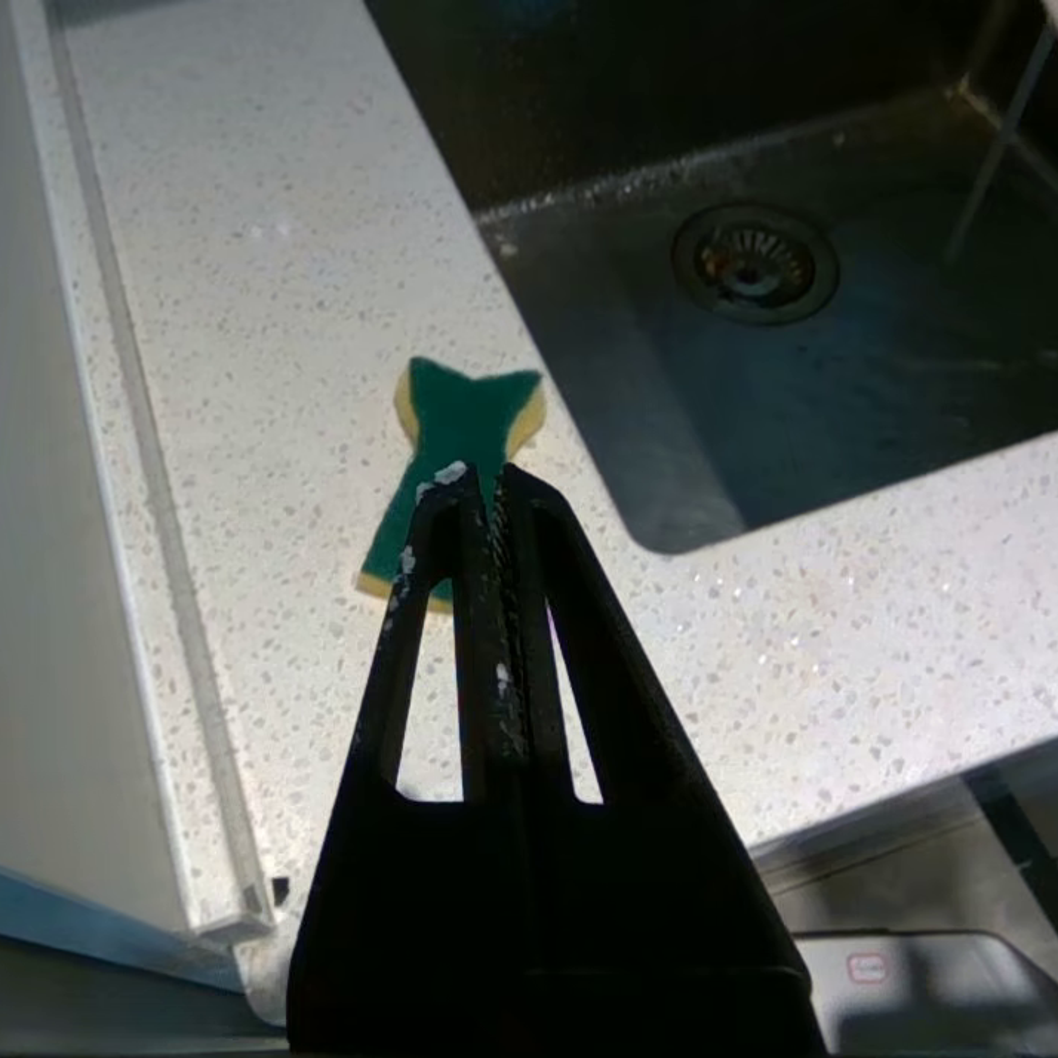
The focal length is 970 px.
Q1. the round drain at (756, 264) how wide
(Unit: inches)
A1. 4.6 inches.

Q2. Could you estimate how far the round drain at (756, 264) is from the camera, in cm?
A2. 70.1 centimeters.

